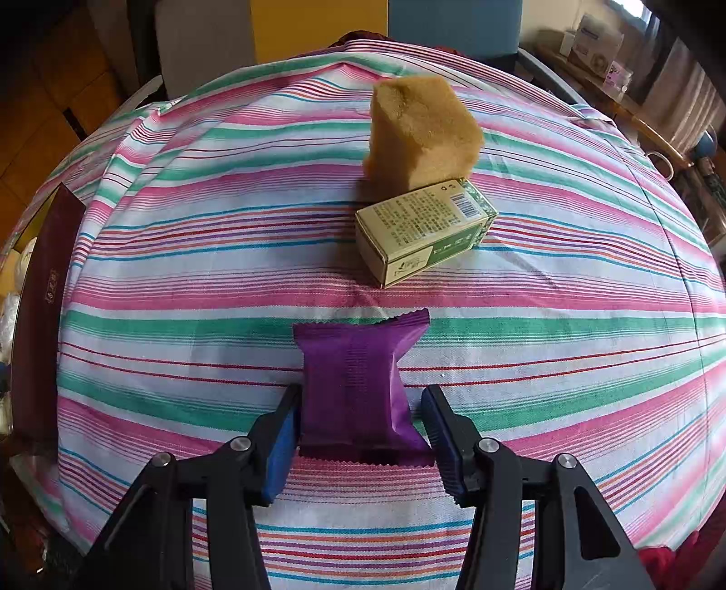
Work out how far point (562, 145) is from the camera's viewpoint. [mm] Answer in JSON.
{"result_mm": 200}
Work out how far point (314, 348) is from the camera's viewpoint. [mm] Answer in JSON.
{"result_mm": 99}
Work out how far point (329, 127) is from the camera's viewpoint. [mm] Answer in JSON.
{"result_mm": 192}
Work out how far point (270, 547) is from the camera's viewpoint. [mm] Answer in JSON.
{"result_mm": 91}
